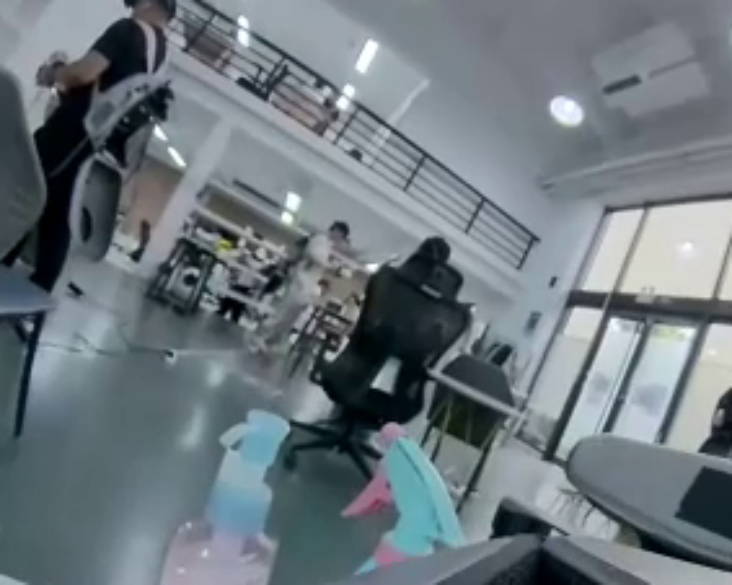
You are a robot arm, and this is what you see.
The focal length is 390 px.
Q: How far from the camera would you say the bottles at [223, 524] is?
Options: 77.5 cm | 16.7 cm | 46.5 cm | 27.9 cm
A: 16.7 cm
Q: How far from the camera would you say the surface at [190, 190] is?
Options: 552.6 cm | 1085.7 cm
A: 552.6 cm
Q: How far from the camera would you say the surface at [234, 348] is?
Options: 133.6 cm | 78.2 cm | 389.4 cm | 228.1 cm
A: 389.4 cm
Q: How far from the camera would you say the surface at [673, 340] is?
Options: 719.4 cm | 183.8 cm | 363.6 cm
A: 363.6 cm
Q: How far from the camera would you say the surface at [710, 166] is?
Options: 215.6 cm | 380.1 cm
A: 380.1 cm
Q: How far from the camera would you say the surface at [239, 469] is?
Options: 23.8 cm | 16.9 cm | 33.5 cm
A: 16.9 cm
